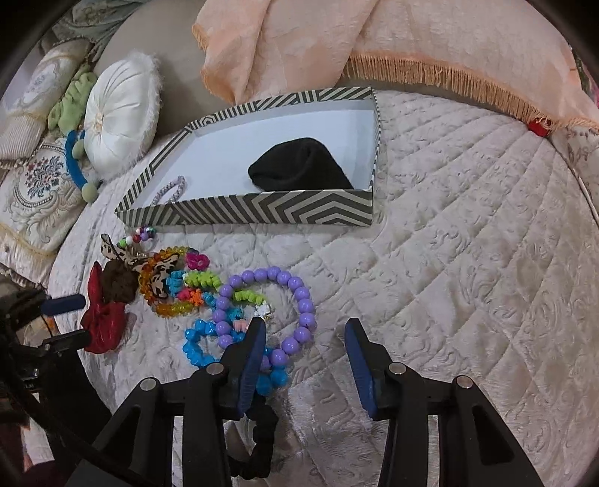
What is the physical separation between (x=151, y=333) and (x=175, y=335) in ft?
0.100

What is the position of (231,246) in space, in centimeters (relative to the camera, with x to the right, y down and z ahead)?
(-5.8, -1.6, 18.6)

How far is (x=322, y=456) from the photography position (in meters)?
0.092

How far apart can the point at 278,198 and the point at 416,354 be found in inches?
5.19

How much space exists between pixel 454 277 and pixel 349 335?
81 millimetres

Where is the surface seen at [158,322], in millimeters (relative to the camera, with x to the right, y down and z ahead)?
(-120, 47, 163)

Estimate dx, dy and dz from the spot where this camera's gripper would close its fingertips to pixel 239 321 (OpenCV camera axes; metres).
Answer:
(-0.039, -0.002, 0.006)

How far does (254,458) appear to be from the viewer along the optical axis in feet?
0.285

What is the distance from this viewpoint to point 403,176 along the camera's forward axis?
0.594 ft

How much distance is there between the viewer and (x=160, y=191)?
0.892ft

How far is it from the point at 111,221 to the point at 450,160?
520 millimetres

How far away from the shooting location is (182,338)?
149 mm

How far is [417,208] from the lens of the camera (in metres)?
0.160

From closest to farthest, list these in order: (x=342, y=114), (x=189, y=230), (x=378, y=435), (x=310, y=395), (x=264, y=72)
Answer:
(x=378, y=435)
(x=310, y=395)
(x=189, y=230)
(x=342, y=114)
(x=264, y=72)

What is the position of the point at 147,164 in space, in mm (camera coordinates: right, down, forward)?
(-351, -231, 403)

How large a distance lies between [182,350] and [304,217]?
0.128 metres

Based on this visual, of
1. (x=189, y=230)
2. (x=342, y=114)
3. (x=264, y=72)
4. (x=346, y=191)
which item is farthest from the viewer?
(x=264, y=72)

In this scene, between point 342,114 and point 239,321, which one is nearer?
point 239,321

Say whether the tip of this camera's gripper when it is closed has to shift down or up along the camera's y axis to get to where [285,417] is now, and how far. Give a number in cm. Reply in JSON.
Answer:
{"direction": "down", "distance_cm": 4.7}

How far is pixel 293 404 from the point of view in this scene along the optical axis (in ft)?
0.365

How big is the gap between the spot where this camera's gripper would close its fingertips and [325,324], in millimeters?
14

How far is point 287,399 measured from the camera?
0.113 m

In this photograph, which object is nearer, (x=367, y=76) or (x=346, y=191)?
(x=346, y=191)

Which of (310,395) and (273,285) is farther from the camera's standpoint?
(273,285)

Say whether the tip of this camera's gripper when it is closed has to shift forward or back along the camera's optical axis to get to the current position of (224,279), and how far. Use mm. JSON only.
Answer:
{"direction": "forward", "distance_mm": 40}

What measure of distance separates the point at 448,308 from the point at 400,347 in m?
0.039

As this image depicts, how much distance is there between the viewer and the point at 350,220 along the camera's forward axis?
15.9 cm
